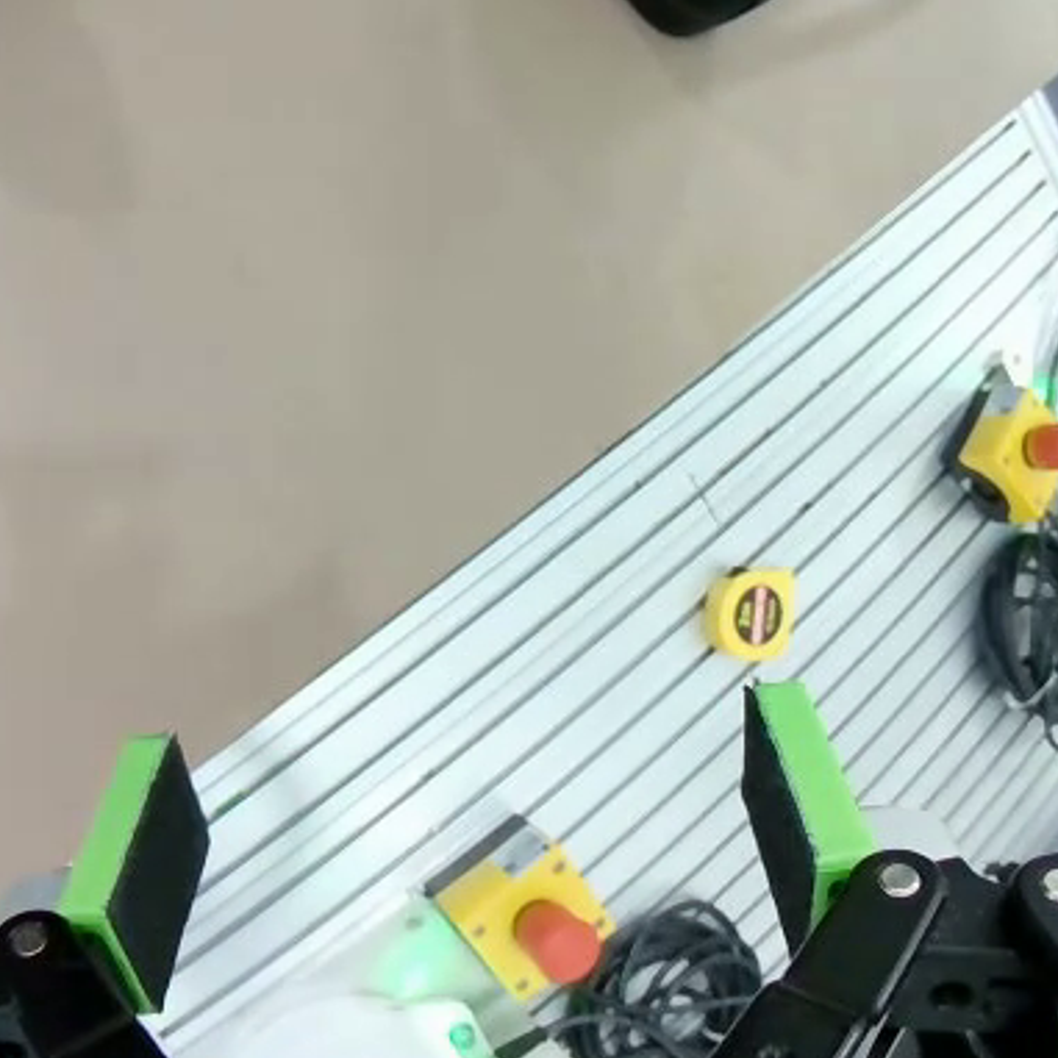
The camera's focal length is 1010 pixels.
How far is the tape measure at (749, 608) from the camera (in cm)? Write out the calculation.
Actual span ~ 5.9 cm
Opposite edges: (749, 570), (749, 662)
Span in pixels = 662 - 570 = 92 px
Distance from the camera = focal length * actual span / span in pixels = 1010 * 5.9 / 92 = 64.8 cm
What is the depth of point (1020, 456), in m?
0.661
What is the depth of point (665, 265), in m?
0.468
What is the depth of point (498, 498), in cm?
43.6
